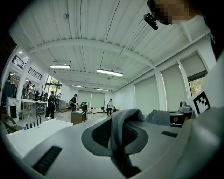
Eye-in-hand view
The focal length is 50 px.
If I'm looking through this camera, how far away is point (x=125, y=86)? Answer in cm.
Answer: 418.7
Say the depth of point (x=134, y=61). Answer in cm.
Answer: 190.8
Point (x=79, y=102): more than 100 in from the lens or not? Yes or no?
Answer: yes
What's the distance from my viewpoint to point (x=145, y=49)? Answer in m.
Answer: 1.335
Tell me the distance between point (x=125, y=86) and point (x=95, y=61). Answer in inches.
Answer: 116.7
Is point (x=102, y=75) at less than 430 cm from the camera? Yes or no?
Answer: yes
